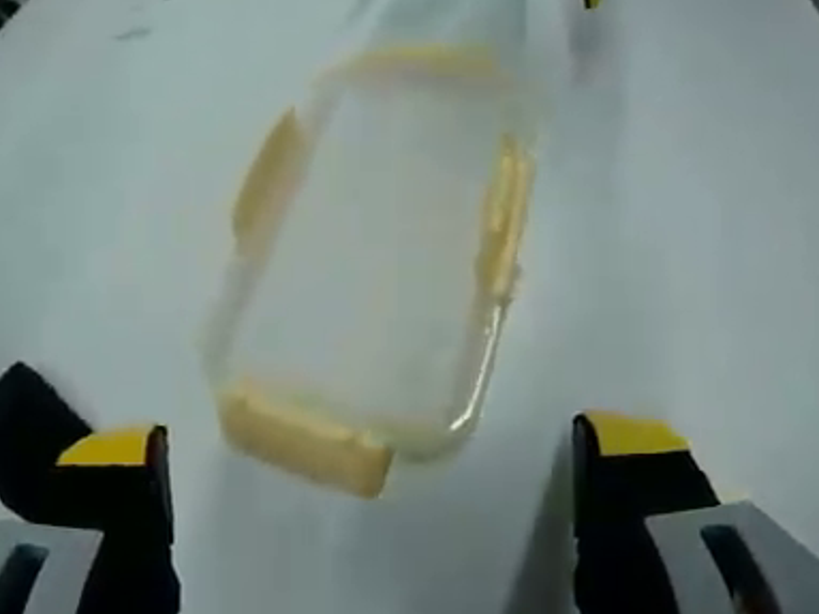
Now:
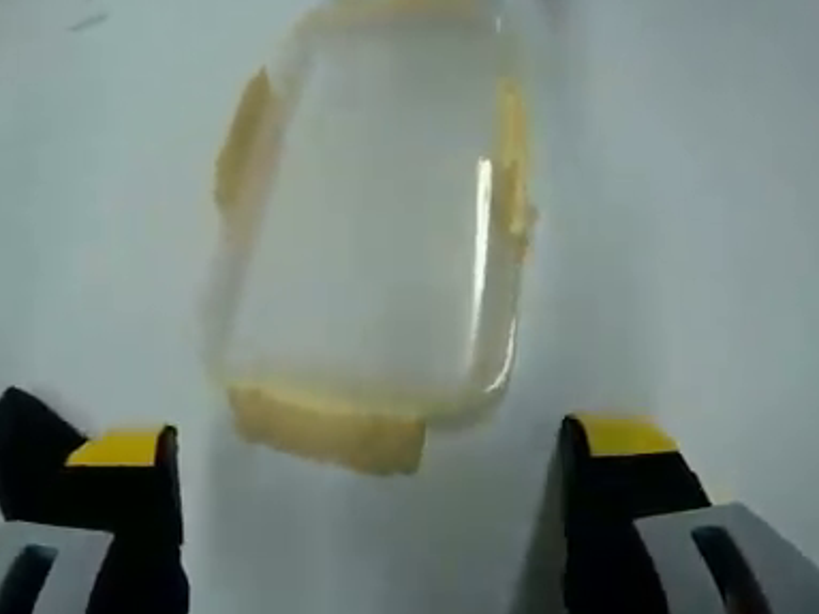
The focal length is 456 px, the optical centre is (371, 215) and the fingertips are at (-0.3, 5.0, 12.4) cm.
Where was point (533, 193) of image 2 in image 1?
[522, 252]
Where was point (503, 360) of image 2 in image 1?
[468, 406]
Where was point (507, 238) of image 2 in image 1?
[488, 297]
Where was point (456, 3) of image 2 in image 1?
[478, 64]
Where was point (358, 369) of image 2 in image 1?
[344, 394]
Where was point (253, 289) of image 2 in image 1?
[257, 310]
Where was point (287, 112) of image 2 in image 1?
[310, 148]
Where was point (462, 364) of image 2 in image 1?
[436, 402]
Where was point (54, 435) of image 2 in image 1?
[55, 418]
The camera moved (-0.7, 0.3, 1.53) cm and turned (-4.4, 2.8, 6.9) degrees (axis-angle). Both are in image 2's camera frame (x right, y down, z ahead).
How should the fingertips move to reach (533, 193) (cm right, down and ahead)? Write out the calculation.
Match in image 1: (522, 252)
Lens distortion: small
Corrected for the turn = (522, 252) rotated by (4.4, -2.8, -6.9) degrees = (499, 200)
Parallax in x = 499 - 533 = -34 px
Pixels from centre = 499 - 371 = 128 px
Depth = (focal length * move right - pixels from centre * move ahead) / parallax = (456 * (-0.7) - 128 * 1.53) / (-34) = (-319.2 - 195.84) / (-34) = -515.04 / (-34) = 15.1 cm
Right of the camera: about 5.6 cm
Down from the camera: about -0.8 cm
Offset = (right, down, depth) - fingertips = (5.6, -0.8, 15.1) - (-0.3, 5.0, 12.4) = (5.9, -5.8, 2.7) cm
Between the fingers? no
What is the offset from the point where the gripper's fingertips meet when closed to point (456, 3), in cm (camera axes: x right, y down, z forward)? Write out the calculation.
Match in image 1: (478, 64)
Lens distortion: large, but it has little effect on this depth
Corrected for the turn = (478, 64) rotated by (4.4, -2.8, -6.9) degrees = (436, 15)
Parallax in x = 436 - 456 = -20 px
Pixels from centre = 436 - 371 = 65 px
Depth = (focal length * move right - pixels from centre * move ahead) / parallax = (456 * (-0.7) - 65 * 1.53) / (-20) = (-319.2 - 99.45) / (-20) = -418.65 / (-20) = 20.9 cm
Right of the camera: about 4.3 cm
Down from the camera: about -10.7 cm
Offset = (right, down, depth) - fingertips = (4.3, -10.7, 20.9) - (-0.3, 5.0, 12.4) = (4.6, -15.7, 8.5) cm
Between the fingers? no
